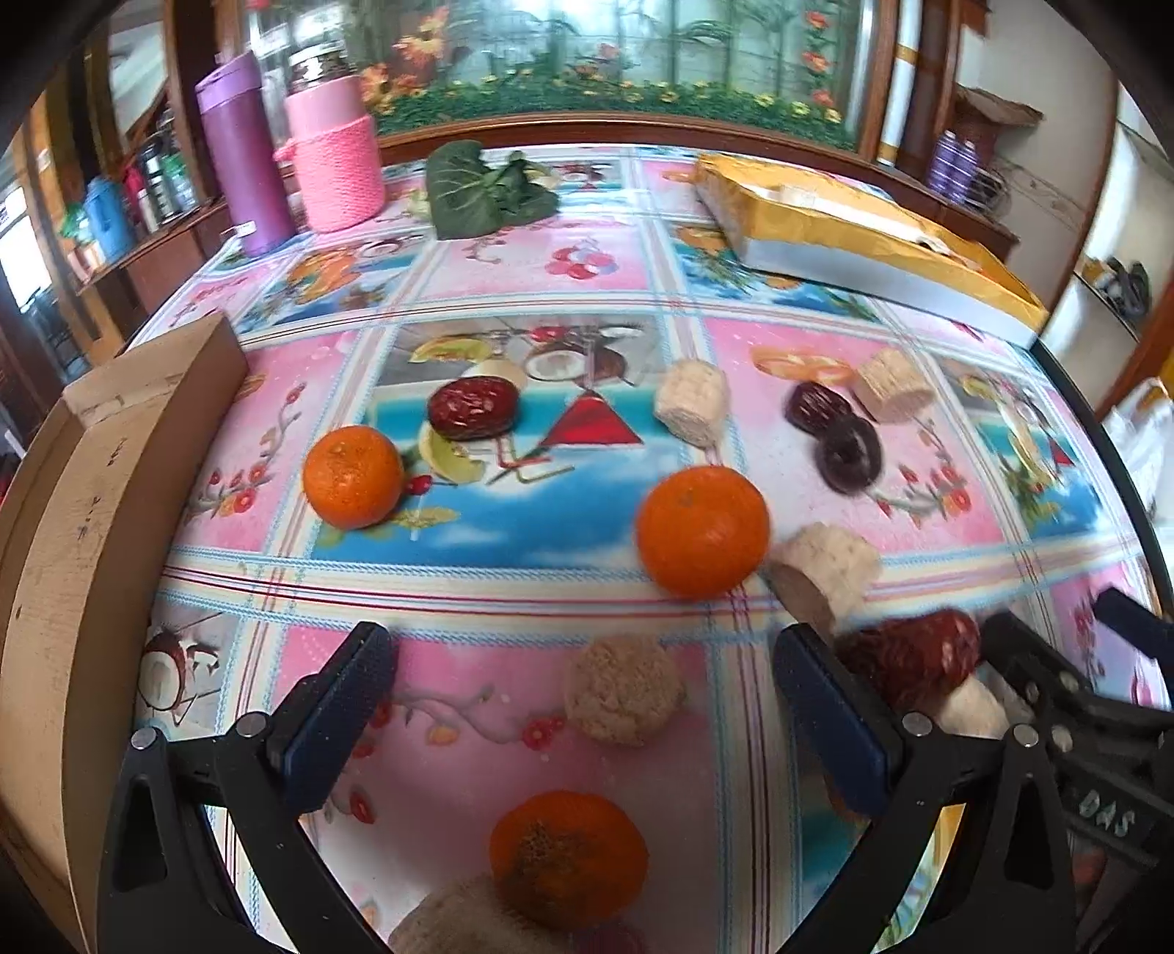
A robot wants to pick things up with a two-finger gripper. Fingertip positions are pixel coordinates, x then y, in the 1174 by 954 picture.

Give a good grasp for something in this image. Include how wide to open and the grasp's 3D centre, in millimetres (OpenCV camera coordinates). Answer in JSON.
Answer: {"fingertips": [[627, 404], [752, 437]], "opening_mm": 46, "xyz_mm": [37, -26, 154]}

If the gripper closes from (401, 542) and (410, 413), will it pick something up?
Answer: No

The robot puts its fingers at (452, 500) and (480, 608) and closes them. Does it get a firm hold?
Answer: No

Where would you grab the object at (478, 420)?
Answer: [[470, 479], [482, 373]]

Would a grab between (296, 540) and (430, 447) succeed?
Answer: Yes

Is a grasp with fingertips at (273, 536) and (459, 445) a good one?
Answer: Yes

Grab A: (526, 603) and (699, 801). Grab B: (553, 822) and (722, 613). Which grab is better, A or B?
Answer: A

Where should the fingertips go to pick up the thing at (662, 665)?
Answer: [[528, 660], [714, 727]]

